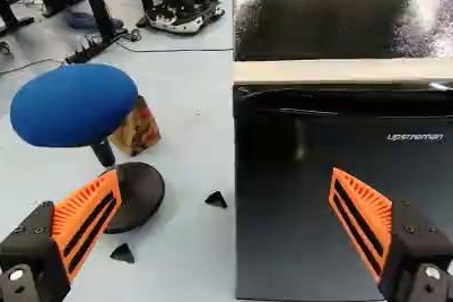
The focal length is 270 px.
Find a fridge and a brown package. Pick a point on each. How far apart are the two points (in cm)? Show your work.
Fridge: pixel (302, 221), depth ≈ 50.1 cm
Brown package: pixel (136, 128), depth ≈ 120.1 cm
Offset in the image plane ≈ 55.0 cm
Depth offset = 120.1 - 50.1 = 70.0 cm
Distance = √(offset in the image plane² + depth offset²) = √(55.0² + 70.0²) = 89.0 cm
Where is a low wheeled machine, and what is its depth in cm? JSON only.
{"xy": [182, 6], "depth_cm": 225.6}
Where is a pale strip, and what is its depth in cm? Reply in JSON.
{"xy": [392, 70], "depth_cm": 35.1}
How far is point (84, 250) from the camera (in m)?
0.140
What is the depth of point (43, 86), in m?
0.654
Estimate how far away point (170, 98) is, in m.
1.623
